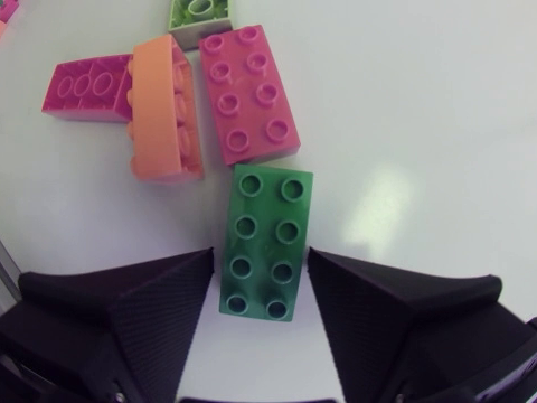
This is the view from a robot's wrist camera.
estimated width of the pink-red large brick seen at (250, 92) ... 3.1 cm
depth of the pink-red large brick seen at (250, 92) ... 10.0 cm
